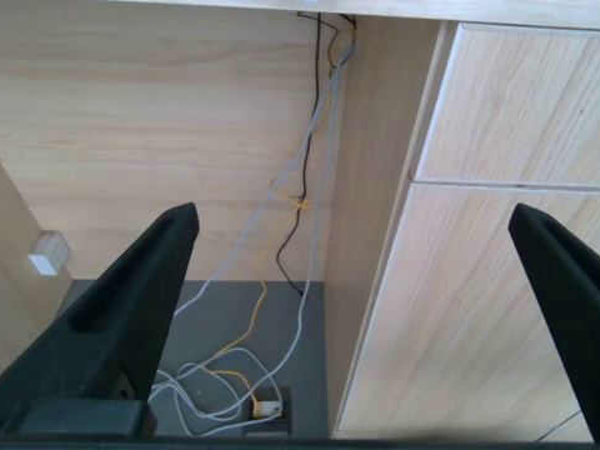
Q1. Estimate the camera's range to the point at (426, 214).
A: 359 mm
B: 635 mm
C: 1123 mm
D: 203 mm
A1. A: 359 mm

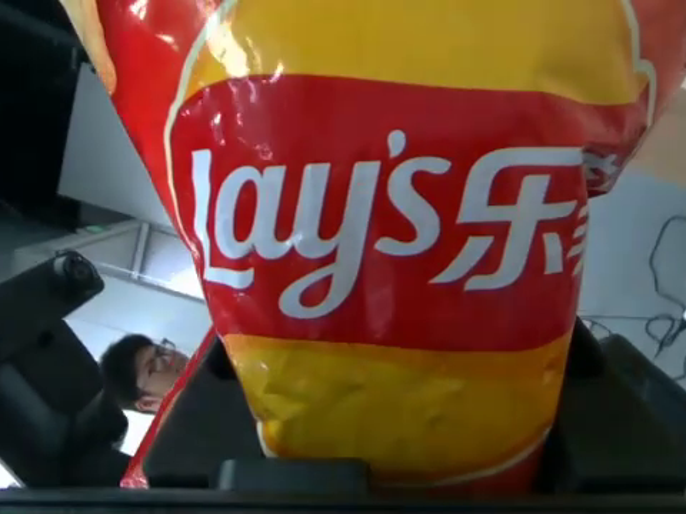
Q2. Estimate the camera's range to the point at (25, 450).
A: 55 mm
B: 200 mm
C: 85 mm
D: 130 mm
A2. B: 200 mm

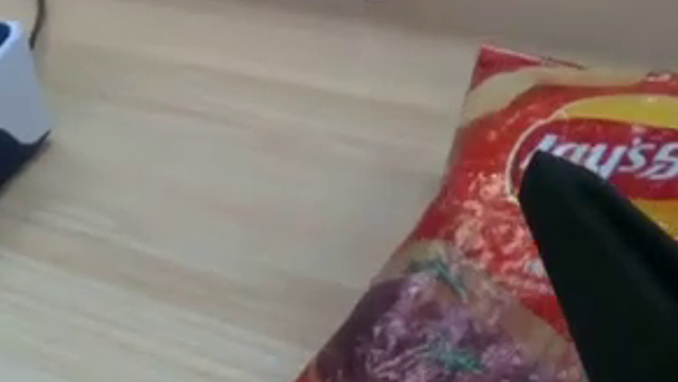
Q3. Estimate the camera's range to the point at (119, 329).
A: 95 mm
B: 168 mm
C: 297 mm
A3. C: 297 mm

